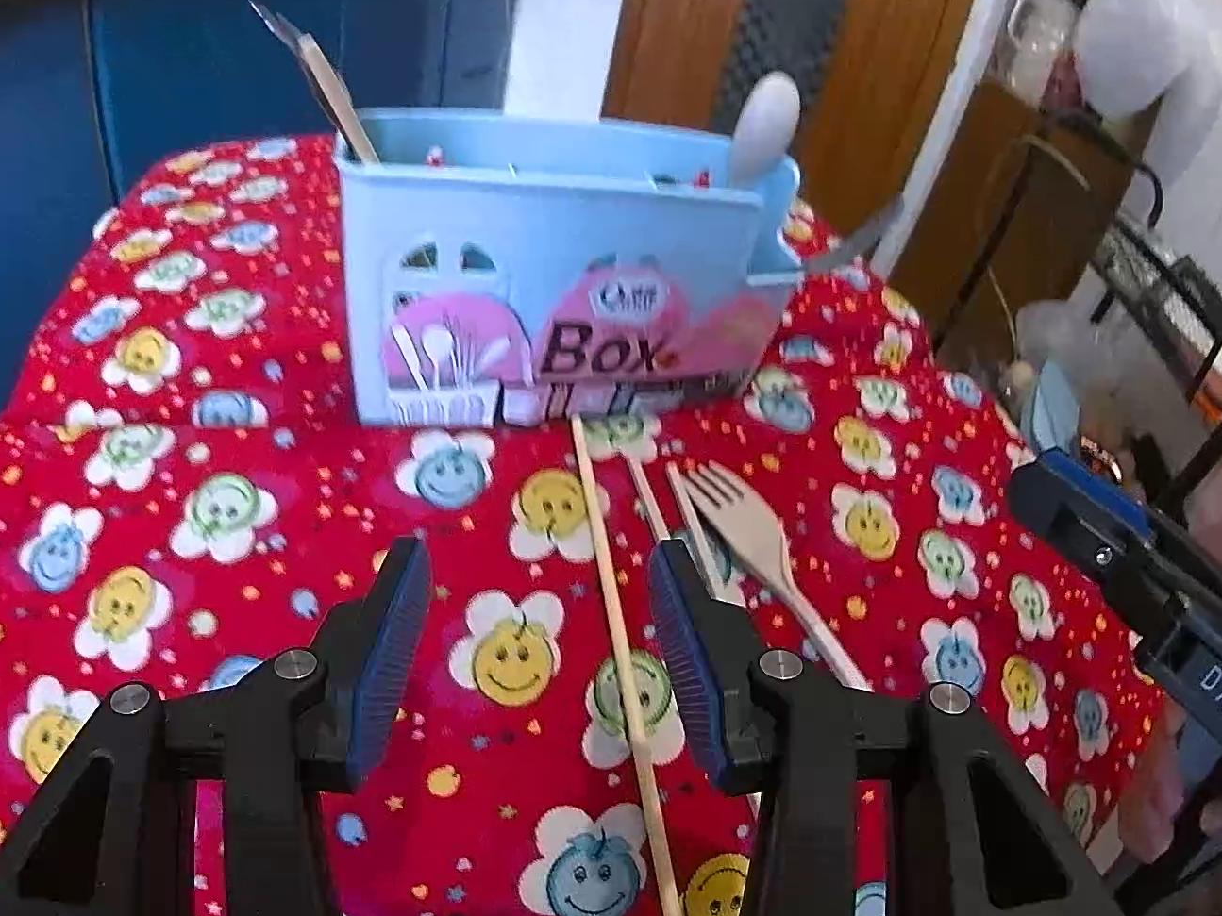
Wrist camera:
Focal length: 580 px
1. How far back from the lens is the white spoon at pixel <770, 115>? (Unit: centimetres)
22.3 centimetres.
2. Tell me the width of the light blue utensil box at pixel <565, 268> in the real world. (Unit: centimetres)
12.2 centimetres.
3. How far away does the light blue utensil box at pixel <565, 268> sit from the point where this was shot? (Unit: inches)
7.6 inches.
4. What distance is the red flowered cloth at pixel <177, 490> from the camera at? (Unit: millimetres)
189 millimetres.
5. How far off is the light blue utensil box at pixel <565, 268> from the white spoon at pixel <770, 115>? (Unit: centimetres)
12.8 centimetres.
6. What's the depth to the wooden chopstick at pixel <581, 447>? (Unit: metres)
0.228 metres.
